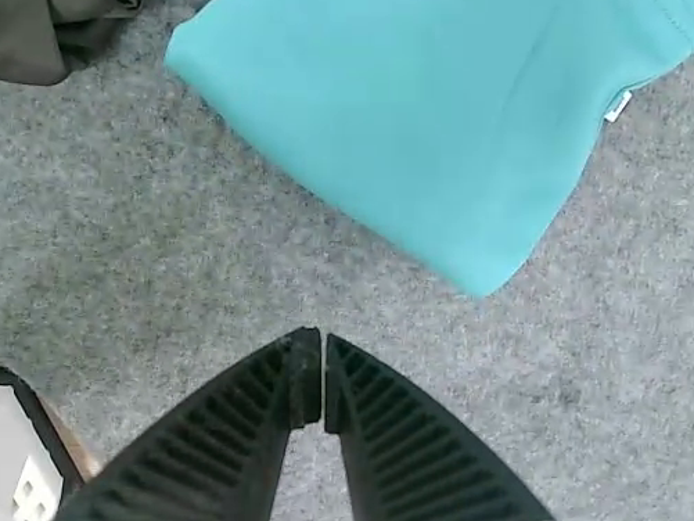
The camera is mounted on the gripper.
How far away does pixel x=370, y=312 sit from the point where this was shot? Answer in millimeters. Somewhere near 283 millimeters.
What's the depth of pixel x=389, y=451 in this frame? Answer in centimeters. About 10 centimeters from the camera.
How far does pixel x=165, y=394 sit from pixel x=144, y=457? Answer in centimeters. About 18 centimeters apart.
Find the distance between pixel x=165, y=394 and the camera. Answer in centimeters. Depth: 27 centimeters.
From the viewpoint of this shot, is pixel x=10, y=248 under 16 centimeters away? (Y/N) N
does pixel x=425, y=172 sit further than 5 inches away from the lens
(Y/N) Y
